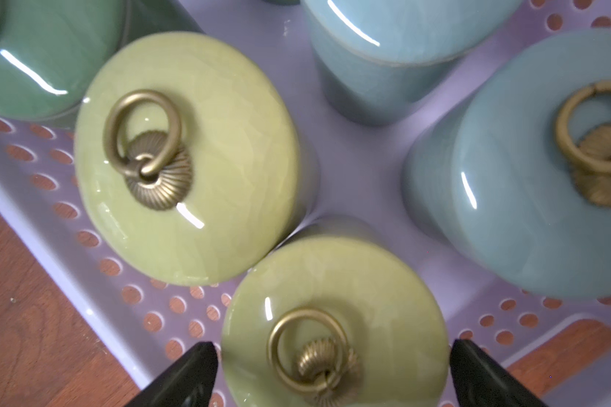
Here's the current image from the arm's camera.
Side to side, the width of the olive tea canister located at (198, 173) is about 7.3 cm.
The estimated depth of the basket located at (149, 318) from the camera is 10.6 cm.
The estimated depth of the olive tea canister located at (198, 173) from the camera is 7.1 cm.
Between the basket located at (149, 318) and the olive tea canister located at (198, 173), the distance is 7.4 cm.
